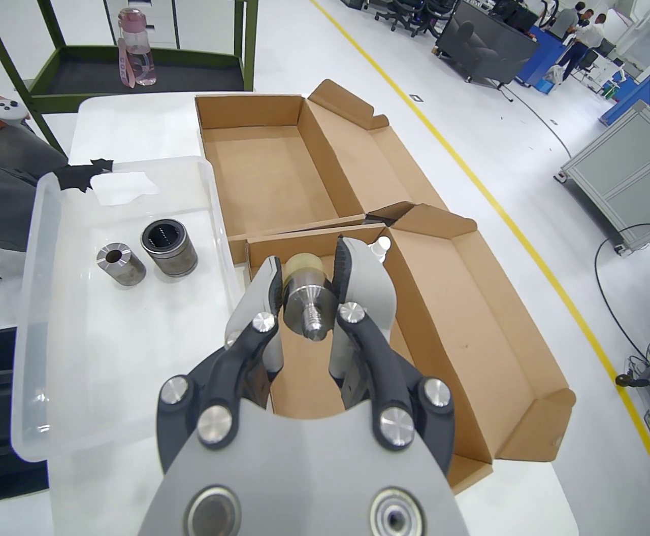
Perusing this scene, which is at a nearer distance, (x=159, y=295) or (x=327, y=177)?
(x=159, y=295)

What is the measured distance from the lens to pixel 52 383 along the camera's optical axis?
0.252 metres

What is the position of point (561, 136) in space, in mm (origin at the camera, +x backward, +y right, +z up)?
(-2516, 2831, 1388)

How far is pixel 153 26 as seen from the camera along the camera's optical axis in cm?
131.7

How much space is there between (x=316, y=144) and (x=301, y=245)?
0.245 meters

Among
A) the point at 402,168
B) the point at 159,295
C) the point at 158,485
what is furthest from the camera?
the point at 402,168

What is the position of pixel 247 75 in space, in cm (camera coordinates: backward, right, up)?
(-71.2, -20.6, 54.9)

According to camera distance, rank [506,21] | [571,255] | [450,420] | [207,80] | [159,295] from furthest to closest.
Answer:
[506,21] → [571,255] → [207,80] → [159,295] → [450,420]

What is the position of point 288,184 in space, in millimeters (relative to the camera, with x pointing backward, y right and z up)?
(-455, -53, 137)

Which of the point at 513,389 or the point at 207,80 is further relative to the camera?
the point at 207,80

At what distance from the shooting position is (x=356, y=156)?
466mm

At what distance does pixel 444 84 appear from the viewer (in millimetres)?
2445

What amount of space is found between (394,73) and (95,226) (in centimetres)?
287.1

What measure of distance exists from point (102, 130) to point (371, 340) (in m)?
0.616

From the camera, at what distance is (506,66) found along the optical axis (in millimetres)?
2449

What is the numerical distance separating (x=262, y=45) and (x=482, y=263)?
102.57 inches

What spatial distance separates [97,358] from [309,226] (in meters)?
0.305

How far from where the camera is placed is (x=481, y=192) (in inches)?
64.37

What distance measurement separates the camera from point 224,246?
0.270m

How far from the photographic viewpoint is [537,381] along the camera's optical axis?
36.7cm

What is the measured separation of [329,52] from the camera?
7.418ft

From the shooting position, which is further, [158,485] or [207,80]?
[207,80]

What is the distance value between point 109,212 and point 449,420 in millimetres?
445
